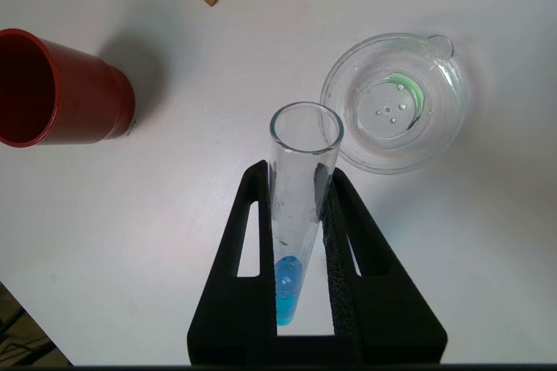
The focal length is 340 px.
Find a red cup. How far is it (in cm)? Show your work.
Pixel: (75, 103)
Edge pixels: (33, 144), (69, 48)
Apparent span = √((69 - 33)² + (144 - 48)²) = 103 px
Physical span ≈ 7.7 cm
Depth = focal length × physical span / apparent span = 340 × 7.7 / 103 = 25.4 cm
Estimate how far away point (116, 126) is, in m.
0.299
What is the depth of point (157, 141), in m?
0.315
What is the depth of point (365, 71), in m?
0.242
